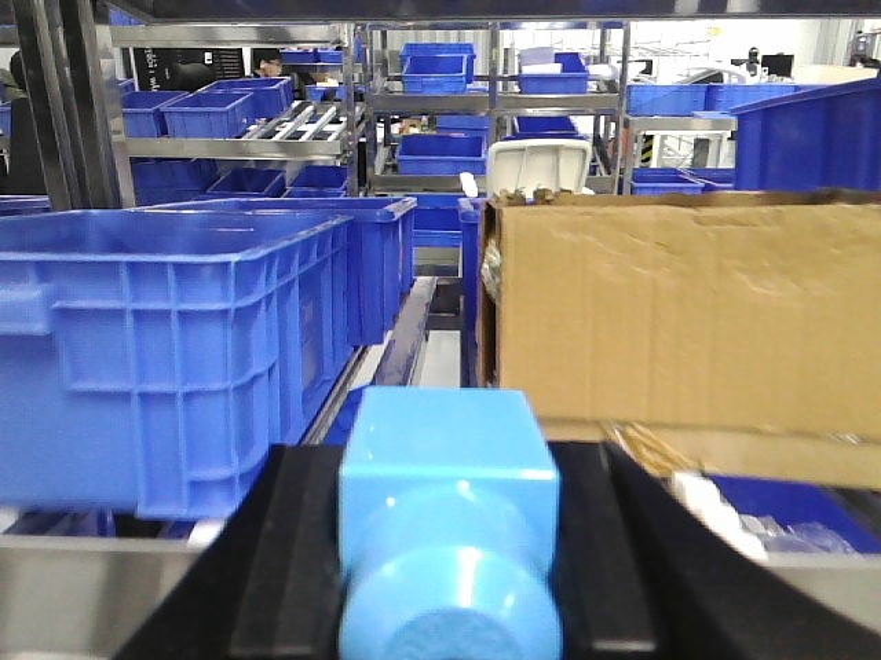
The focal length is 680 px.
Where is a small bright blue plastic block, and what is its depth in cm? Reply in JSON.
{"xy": [450, 480], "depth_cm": 9.2}
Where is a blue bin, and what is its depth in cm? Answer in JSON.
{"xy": [788, 150], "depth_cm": 99.5}
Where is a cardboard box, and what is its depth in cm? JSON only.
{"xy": [723, 310], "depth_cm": 46.2}
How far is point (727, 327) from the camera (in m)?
0.463
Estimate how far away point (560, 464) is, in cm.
10.7
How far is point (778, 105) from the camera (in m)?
1.020
